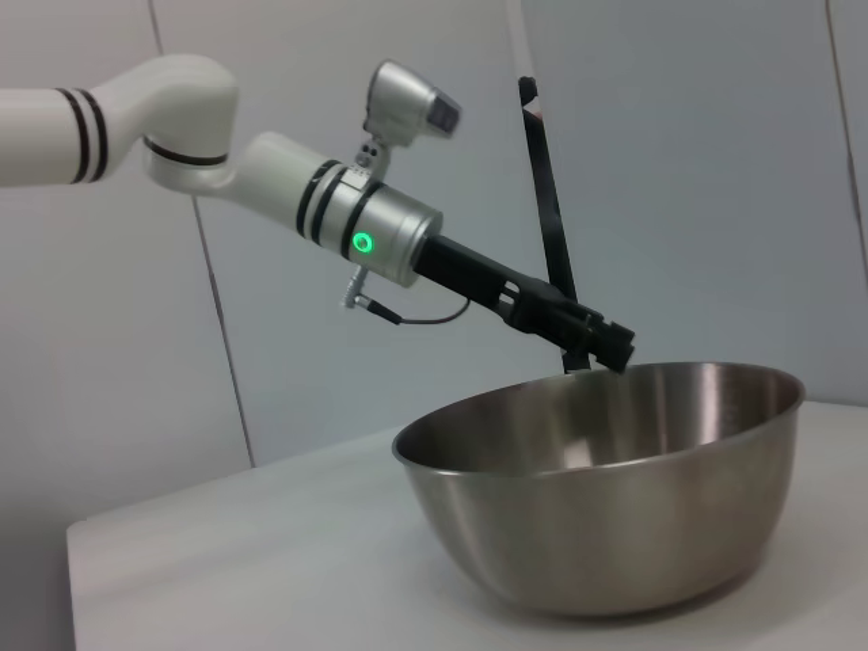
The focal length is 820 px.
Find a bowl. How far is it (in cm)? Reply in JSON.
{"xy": [610, 501], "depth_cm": 37.4}
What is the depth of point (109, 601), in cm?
56.7
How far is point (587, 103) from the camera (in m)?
0.855
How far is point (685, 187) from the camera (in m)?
0.774
